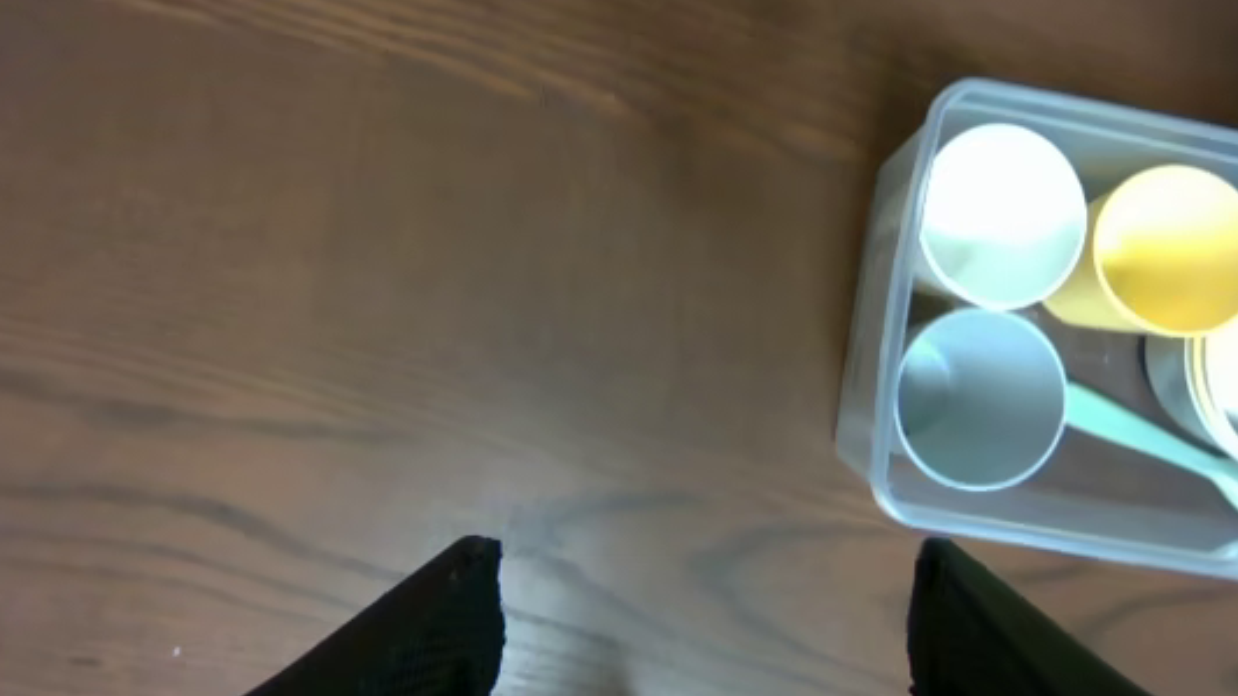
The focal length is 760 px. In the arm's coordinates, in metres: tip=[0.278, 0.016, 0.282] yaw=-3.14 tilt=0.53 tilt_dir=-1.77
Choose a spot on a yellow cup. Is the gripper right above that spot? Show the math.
Yellow cup: pixel (1167, 275)
Spot straight below the gripper: (624, 413)
Gap right in the picture ≈ 0.250 m
Gap up in the picture ≈ 0.071 m
Picture right, in the arm's axes = (cos(yaw), sin(yaw)) = (cos(-3.14), sin(-3.14)) = (-1.000, -0.002)
Picture up, in the arm's axes = (-sin(yaw), cos(yaw)) = (0.002, -1.000)
Move = gap right × picture right + gap up × picture up = 0.250 × (-1.000, -0.002) + 0.071 × (0.002, -1.000) = (-0.250, -0.071) m
Goal = tip + move = (0.278, 0.016) + (-0.250, -0.071) = (0.028, -0.055) m
Distance to move = √((-0.250)² + (-0.071)²) = 0.260 m
Lined up (within 0.02 m)? 0.260 ≥ 0.02, so no
